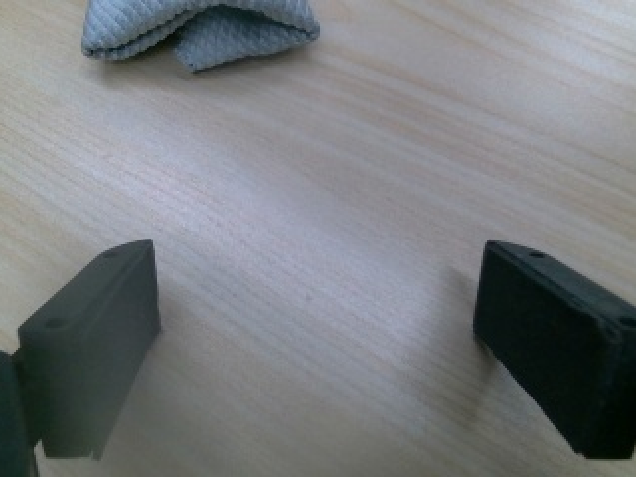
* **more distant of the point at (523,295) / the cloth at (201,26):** The cloth at (201,26)
